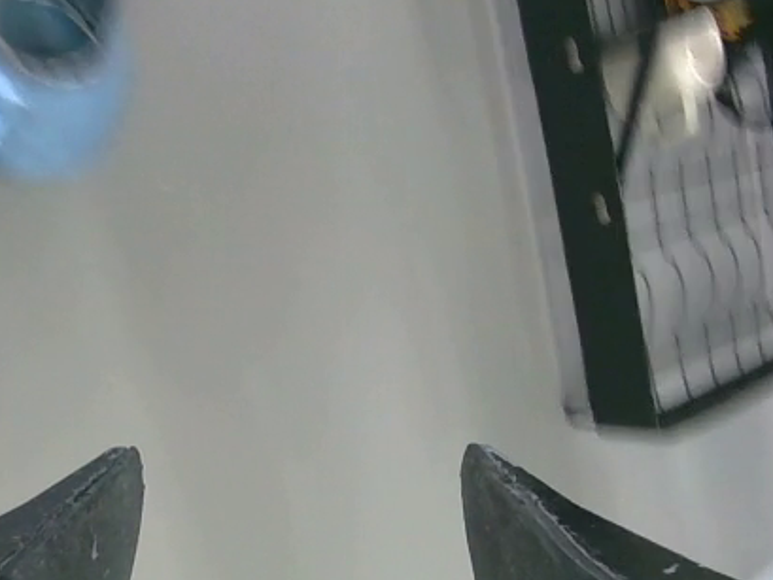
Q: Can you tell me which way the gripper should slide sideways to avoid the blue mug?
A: Right.
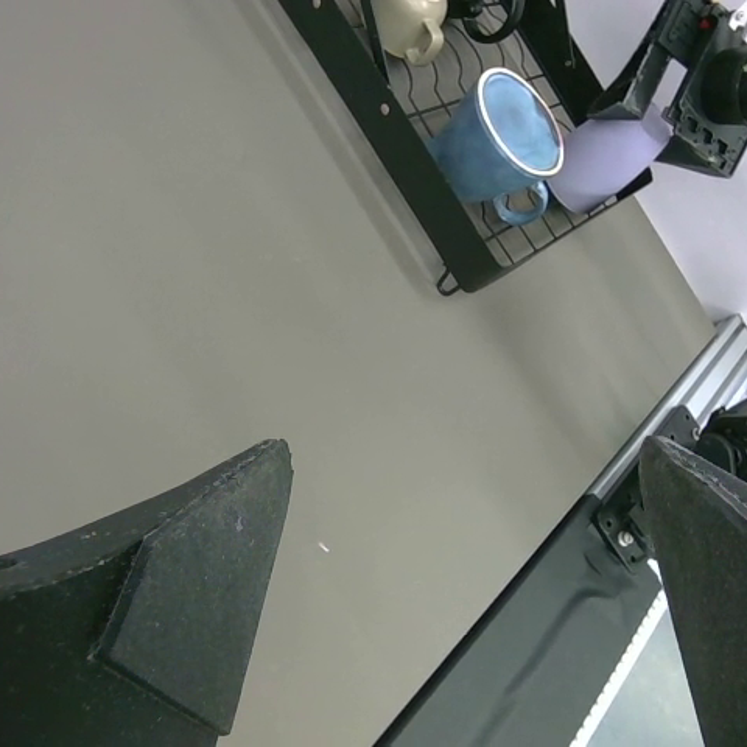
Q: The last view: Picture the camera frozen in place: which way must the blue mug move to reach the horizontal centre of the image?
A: Left.
